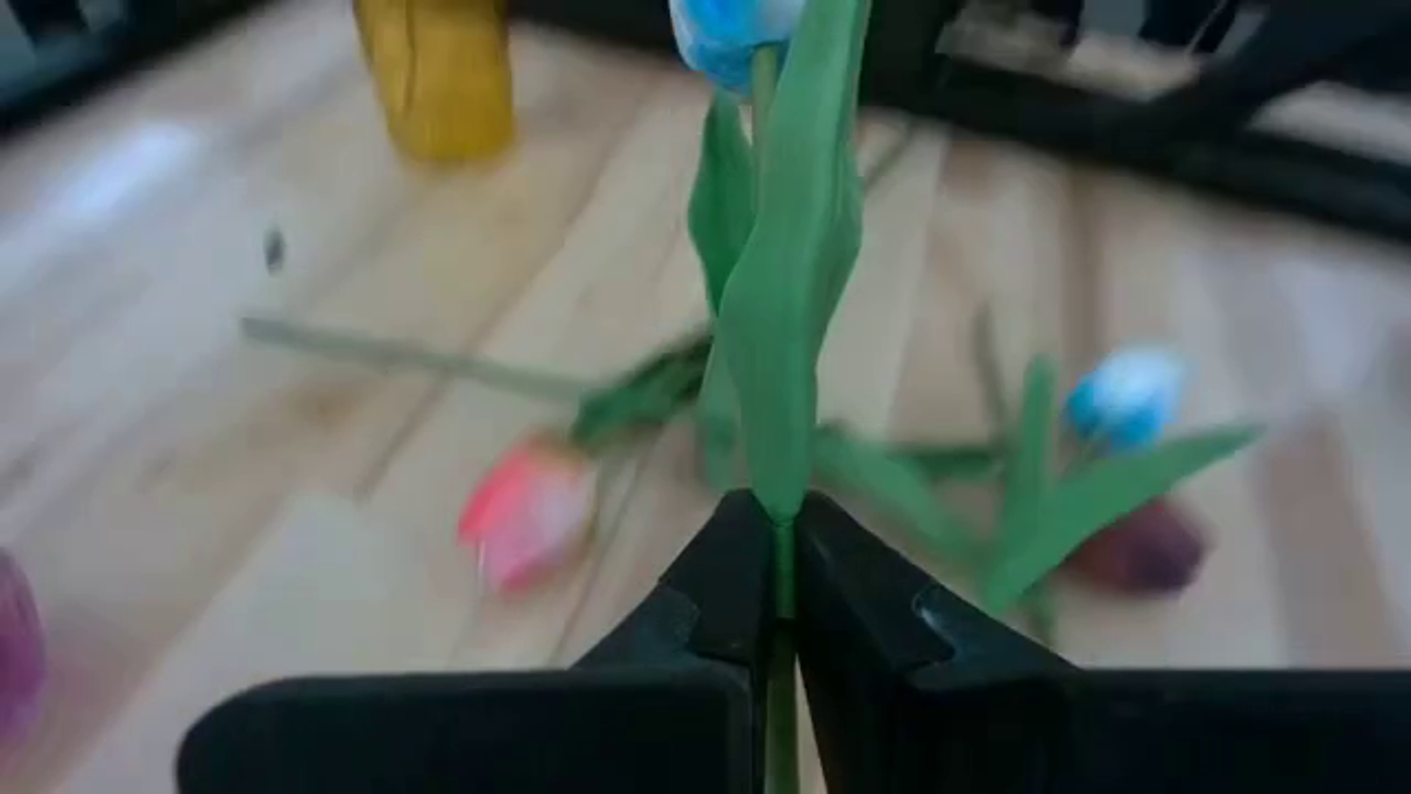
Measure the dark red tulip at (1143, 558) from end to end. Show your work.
Real size ≈ 3.4 cm
Opposite edges: (1097, 586), (1196, 527)
Size in pixels = √((1196 − 1097)² + (586 − 527)²) = 115 px
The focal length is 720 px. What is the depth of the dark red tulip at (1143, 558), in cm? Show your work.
Distance from the camera = focal length × real size / size in pixels = 720 × 3.4 / 115 = 21.3 cm
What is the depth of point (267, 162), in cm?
33.1
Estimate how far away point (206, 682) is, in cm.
18.8
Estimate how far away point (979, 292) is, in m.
0.322
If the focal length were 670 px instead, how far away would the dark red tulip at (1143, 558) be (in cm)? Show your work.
Distance from the camera = focal length × real size / size in pixels = 670 × 3.4 / 115 = 19.8 cm
